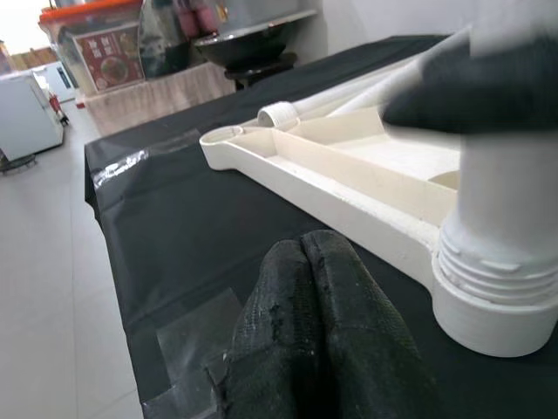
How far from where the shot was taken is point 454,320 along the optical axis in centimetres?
16.9

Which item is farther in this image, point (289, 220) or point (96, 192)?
point (96, 192)

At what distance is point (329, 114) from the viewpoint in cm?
42.2

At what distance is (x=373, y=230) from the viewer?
226mm

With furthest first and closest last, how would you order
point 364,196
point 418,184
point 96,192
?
point 96,192 → point 364,196 → point 418,184

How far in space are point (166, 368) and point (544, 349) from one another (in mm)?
191

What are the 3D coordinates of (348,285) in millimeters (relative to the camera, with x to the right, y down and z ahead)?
(13, 14, 69)

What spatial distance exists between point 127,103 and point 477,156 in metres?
1.15

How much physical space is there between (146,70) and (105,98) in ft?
0.49

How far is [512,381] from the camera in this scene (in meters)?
0.15

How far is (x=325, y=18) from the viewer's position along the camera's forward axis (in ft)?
3.20

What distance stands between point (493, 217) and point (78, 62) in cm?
121.2

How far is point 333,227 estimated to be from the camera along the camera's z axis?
0.26m

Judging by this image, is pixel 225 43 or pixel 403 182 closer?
pixel 403 182

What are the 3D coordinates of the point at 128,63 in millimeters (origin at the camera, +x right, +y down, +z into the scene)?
(-465, -450, 1067)

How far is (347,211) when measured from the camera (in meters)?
0.24

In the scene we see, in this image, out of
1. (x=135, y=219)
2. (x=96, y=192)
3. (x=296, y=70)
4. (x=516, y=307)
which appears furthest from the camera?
(x=296, y=70)

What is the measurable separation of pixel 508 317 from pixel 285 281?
12.7 cm

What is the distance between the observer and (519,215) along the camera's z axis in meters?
0.13

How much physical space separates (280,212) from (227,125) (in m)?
0.27

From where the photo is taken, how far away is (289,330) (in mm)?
62

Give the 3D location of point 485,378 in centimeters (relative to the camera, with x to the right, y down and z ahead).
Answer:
(9.1, 7.4, 15.7)

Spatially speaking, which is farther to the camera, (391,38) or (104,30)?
(104,30)
